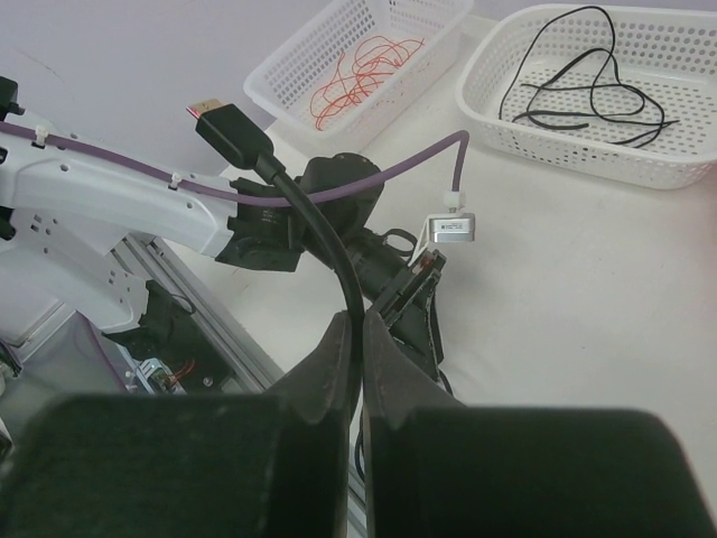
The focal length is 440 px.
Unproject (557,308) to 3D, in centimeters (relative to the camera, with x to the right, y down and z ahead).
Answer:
(23.6, 4.1, 52.0)

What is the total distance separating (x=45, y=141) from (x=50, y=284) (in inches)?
7.00

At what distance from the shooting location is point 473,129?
68.8cm

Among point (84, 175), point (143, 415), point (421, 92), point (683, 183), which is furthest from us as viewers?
point (421, 92)

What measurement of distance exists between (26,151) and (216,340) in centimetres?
38.8

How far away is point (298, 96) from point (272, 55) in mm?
92

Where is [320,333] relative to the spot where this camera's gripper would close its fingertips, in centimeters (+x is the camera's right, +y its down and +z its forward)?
(-5.2, 6.4, 45.6)

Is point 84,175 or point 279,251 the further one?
point 279,251

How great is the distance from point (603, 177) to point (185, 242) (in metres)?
0.525

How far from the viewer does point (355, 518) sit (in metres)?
0.482

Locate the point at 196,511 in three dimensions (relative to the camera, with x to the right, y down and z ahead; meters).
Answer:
(-0.011, 0.016, 0.029)

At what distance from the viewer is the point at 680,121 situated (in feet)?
1.903

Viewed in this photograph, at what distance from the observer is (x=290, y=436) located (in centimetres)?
4.1

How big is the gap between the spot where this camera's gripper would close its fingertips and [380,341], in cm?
3.7

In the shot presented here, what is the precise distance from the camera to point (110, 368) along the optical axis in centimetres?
69.8

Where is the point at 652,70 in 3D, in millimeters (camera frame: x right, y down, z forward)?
(421, -294, 623)

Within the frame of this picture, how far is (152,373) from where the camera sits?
66.6cm

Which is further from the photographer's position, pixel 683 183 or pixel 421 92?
pixel 421 92

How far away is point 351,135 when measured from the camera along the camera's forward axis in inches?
26.68

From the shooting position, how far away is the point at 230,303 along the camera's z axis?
0.685 meters

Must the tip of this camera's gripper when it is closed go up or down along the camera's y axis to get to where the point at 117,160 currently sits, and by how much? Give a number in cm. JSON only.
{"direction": "up", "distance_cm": 10.9}

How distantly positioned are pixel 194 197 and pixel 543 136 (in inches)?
16.64

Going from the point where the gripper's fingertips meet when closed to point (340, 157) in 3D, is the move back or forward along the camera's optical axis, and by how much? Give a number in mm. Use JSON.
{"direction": "forward", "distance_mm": 243}

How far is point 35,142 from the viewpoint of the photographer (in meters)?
0.315

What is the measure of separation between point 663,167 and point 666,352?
0.210m

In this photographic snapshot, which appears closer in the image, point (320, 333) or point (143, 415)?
point (143, 415)

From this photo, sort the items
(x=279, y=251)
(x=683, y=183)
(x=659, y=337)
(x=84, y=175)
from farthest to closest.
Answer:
(x=683, y=183)
(x=659, y=337)
(x=279, y=251)
(x=84, y=175)
